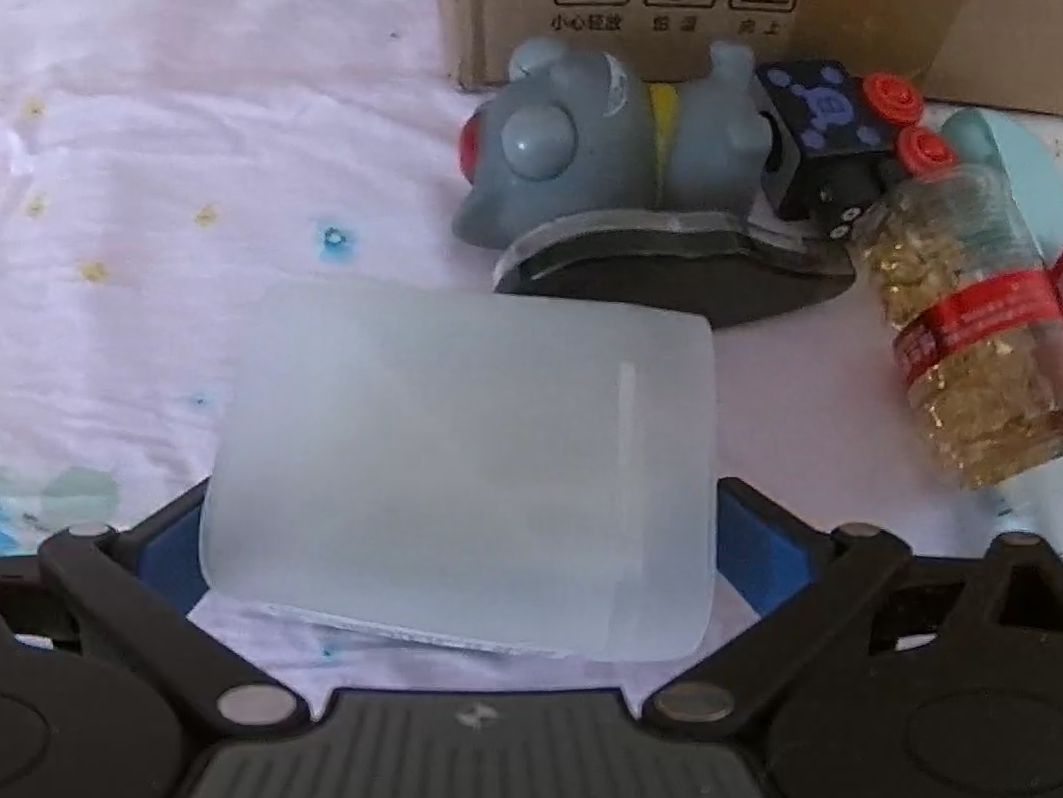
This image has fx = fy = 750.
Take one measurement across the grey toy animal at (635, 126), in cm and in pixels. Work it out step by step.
True size ≈ 7.0 cm
Edges: (461, 151), (758, 109)
Apparent size = √((758 − 461)² + (151 − 109)²) = 300 px
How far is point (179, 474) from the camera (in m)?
0.153
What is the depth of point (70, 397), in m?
0.160
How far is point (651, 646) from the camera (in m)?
0.108
